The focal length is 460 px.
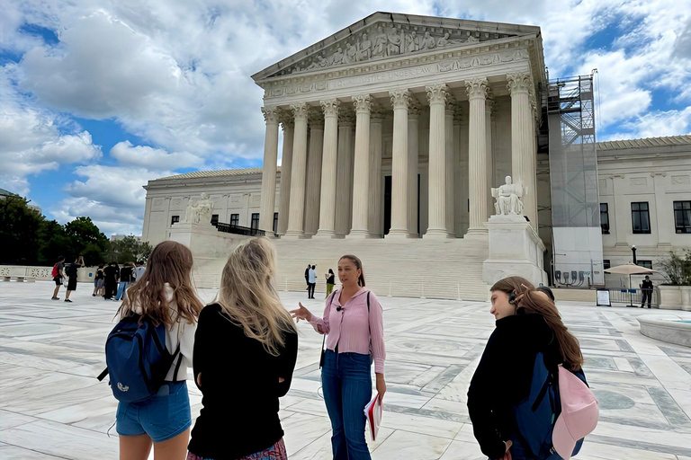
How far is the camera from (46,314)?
1171 cm

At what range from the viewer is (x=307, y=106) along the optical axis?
3500 cm

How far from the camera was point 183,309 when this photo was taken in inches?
94.8

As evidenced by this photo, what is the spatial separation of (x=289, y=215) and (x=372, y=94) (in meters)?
11.0

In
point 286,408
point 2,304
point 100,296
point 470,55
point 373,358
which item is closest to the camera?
point 373,358

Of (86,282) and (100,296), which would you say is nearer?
(100,296)

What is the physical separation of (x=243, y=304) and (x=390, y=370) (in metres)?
4.53

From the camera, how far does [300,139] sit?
34.9 metres

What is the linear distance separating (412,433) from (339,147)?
33744 millimetres

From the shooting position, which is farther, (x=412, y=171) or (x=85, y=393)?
(x=412, y=171)

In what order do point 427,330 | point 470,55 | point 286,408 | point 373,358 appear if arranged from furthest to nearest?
point 470,55 → point 427,330 → point 286,408 → point 373,358

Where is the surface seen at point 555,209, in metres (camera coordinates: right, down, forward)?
(14.93, -1.44, 32.34)

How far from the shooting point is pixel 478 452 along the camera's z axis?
3594 millimetres

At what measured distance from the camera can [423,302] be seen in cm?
1827

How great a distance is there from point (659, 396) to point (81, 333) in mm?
9352

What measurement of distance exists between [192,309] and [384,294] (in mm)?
19859

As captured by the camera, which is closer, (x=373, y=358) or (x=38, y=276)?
(x=373, y=358)

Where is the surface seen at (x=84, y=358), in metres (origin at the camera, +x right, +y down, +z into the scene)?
(-3.75, 1.85, 6.54)

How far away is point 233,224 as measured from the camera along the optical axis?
51.3 metres

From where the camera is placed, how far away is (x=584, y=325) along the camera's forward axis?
39.0ft

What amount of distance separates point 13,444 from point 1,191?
8782cm

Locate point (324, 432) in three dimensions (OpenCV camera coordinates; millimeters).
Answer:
(-183, 1759, 3947)

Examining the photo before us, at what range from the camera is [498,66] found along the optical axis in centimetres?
2922
